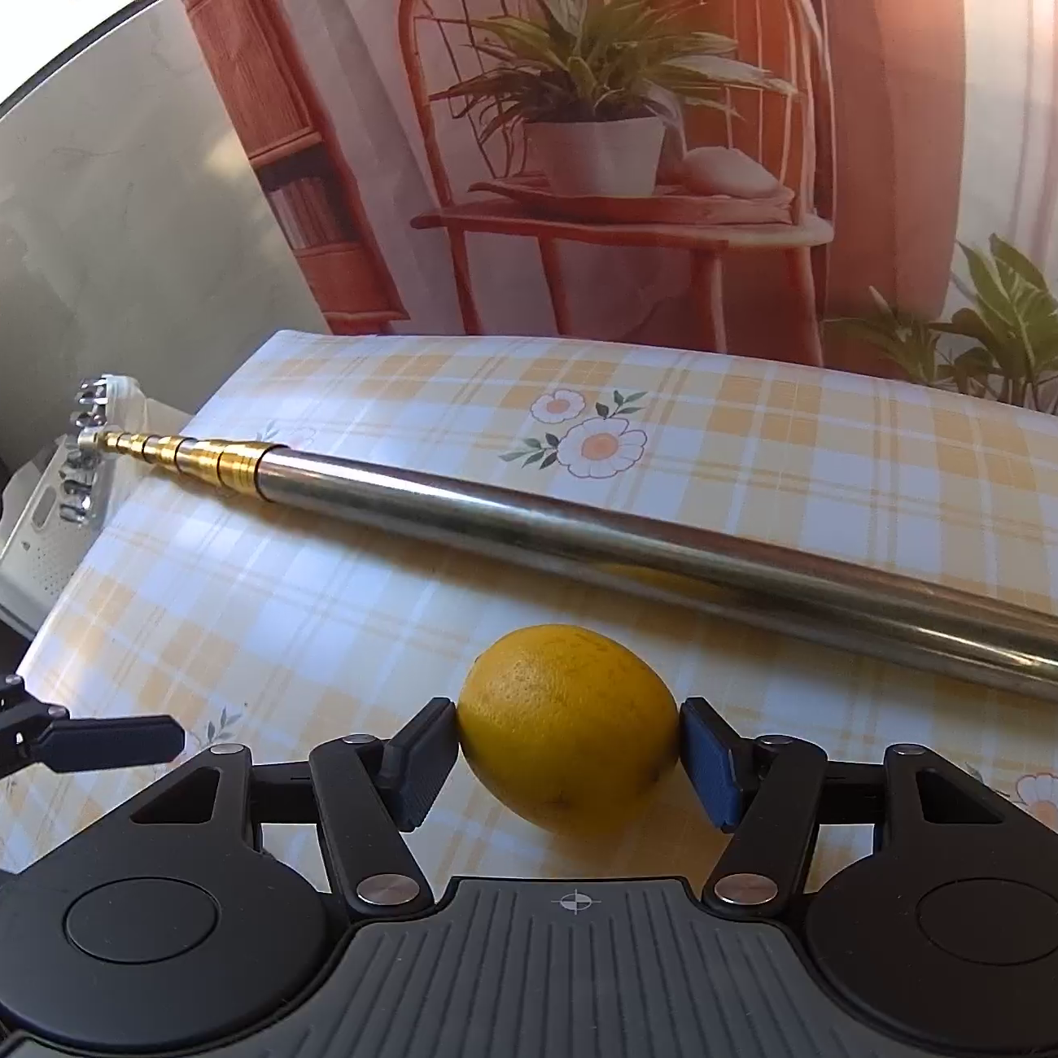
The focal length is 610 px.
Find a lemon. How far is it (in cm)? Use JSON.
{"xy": [566, 721], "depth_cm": 12.3}
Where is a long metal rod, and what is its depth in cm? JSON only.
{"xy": [883, 615], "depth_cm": 16.3}
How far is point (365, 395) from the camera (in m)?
0.337
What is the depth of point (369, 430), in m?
0.314
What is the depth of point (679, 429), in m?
0.267
